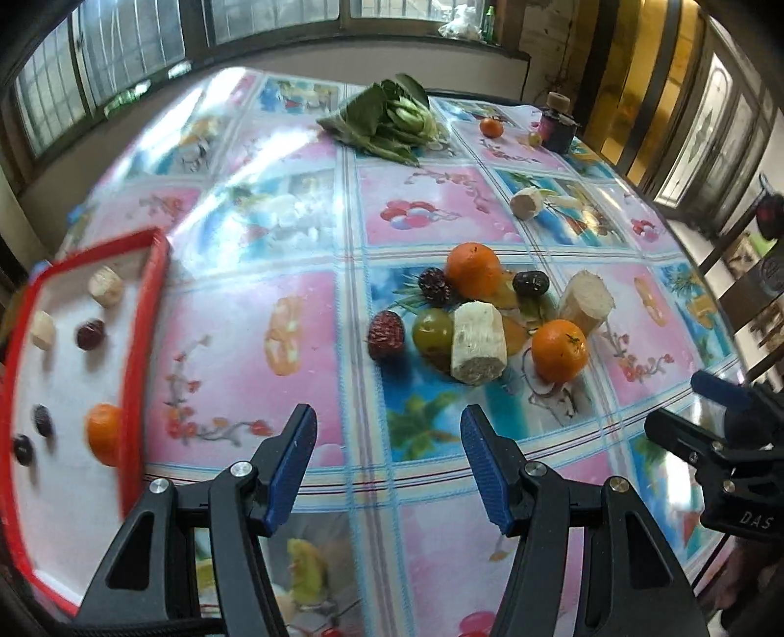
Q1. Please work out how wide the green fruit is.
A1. 22mm.

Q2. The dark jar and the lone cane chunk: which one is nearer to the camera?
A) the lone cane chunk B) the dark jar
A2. A) the lone cane chunk

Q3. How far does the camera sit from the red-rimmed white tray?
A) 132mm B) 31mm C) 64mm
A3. A) 132mm

